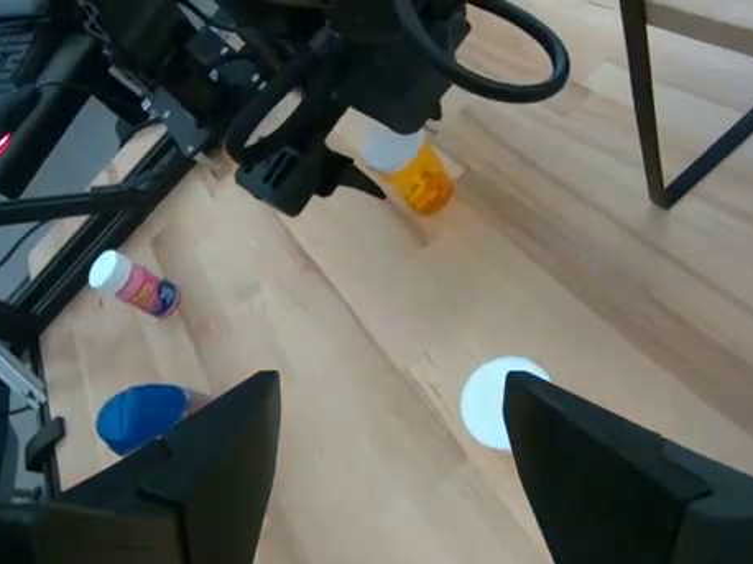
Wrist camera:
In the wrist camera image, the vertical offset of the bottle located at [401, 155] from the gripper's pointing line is 2.1 cm up.
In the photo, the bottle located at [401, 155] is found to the right of the gripper.
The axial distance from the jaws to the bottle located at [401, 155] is 27.5 cm.
